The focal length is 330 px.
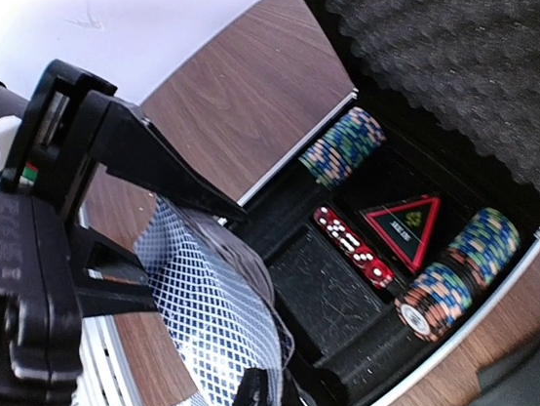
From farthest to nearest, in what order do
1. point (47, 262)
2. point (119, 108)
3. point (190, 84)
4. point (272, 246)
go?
point (190, 84), point (272, 246), point (119, 108), point (47, 262)

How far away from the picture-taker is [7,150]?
8.7 cm

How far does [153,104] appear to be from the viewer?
19.56 inches

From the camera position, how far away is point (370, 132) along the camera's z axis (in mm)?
260

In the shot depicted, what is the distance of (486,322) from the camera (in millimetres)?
197

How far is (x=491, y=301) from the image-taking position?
0.577 feet

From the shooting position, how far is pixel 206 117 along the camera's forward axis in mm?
419

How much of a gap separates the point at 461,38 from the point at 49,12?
56.4 centimetres

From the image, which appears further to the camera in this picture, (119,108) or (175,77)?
(175,77)

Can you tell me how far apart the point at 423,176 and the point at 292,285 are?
0.141 metres

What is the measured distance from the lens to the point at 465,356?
0.639 ft

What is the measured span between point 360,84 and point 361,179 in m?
0.084

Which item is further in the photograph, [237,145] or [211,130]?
[211,130]

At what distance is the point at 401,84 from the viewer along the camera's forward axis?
0.766 ft

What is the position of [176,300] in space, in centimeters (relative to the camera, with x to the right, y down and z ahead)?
(-3.7, 3.9, 12.6)

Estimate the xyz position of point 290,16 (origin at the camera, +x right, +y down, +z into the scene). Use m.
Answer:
(0.032, -0.273, 0.433)

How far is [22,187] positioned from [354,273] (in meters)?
0.223

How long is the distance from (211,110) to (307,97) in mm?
136

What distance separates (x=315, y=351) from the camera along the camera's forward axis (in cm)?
23.8

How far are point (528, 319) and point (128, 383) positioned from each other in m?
0.392

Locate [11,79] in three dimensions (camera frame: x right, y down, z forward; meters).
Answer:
(-0.446, -0.215, 0.423)

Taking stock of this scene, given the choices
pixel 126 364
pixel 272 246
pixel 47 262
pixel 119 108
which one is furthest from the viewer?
pixel 126 364

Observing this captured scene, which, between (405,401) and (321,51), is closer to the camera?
(405,401)
